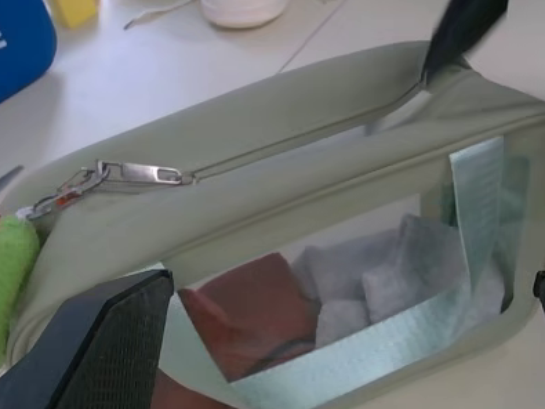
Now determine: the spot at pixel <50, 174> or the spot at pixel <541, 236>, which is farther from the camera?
the spot at pixel <541, 236>
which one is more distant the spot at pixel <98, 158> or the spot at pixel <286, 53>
the spot at pixel <286, 53>
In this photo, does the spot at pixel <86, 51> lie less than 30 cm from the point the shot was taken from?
no
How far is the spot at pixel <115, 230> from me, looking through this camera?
19.3 cm
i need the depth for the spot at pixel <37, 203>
20.8 cm
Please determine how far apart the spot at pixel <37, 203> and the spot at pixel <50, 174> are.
1.6 cm
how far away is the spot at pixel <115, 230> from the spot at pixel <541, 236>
19.5 cm
